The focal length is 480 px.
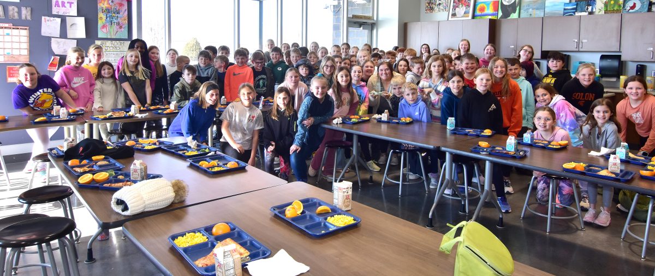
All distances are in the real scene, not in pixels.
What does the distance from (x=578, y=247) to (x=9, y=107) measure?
6.94 m

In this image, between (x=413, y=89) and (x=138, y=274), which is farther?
(x=413, y=89)

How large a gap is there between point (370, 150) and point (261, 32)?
191 inches

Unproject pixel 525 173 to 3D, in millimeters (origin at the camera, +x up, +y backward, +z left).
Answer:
(-431, -5809, -2409)

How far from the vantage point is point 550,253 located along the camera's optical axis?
352 cm

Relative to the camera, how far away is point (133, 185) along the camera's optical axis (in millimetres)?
2240

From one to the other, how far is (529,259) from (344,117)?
2451 millimetres

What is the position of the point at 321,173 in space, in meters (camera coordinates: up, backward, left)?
(-0.41, -5.59, 0.07)

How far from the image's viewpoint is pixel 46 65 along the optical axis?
6680 millimetres

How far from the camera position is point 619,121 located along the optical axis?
4836 millimetres

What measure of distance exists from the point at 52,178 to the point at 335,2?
7440 millimetres

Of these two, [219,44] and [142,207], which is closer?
[142,207]

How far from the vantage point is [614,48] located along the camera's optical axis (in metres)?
8.22

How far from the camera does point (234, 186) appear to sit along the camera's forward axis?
2.69m

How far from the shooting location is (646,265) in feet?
10.8

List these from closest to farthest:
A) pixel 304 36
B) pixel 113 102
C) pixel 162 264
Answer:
pixel 162 264 < pixel 113 102 < pixel 304 36

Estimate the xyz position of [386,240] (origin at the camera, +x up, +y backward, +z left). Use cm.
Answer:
(-42, -195, -24)

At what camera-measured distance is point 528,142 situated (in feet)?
12.4

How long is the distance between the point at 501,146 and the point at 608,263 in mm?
1082

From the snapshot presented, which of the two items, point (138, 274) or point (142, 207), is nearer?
point (142, 207)

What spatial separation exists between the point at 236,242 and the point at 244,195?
661 millimetres

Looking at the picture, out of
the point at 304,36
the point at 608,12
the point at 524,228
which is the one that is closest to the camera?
the point at 524,228

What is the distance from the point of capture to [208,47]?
7.47m
